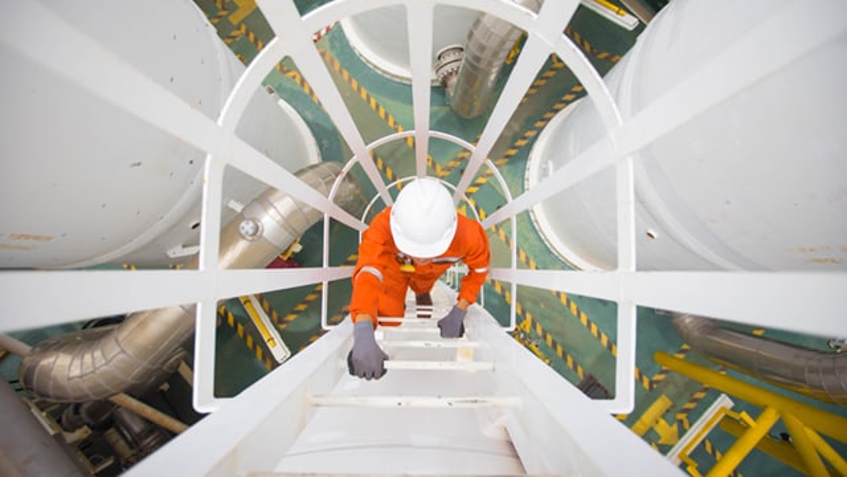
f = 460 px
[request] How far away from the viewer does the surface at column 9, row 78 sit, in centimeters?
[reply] The surface at column 9, row 78 appears at a camera distance of 82.1 cm.
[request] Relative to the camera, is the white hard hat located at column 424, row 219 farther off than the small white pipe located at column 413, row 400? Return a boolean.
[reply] True
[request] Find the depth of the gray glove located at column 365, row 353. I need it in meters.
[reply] The camera is separated from the gray glove located at column 365, row 353 by 1.259 m.
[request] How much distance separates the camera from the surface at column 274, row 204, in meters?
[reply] From the lens, the surface at column 274, row 204 is about 1.807 m away.
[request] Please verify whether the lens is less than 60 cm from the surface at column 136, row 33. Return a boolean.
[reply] False
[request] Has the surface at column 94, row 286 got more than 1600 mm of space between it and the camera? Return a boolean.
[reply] False
